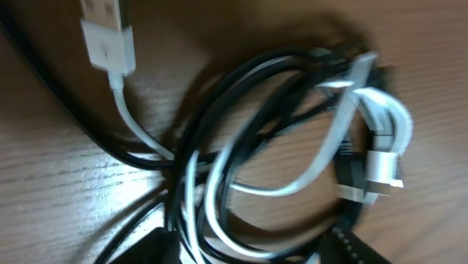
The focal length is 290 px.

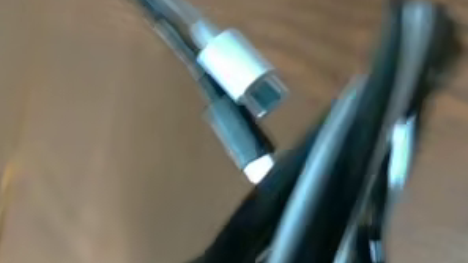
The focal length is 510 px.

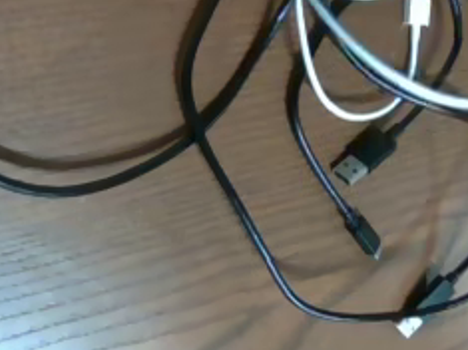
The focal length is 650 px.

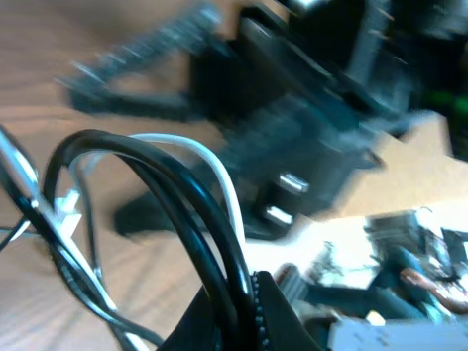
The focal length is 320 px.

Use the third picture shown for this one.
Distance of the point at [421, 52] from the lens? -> 34.5 cm
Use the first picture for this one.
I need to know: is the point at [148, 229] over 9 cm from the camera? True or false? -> true
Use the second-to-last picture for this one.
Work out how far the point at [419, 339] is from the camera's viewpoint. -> 38.1 cm
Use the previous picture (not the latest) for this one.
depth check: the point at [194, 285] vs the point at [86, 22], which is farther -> the point at [194, 285]
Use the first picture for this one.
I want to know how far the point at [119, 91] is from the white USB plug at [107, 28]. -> 2.3 cm
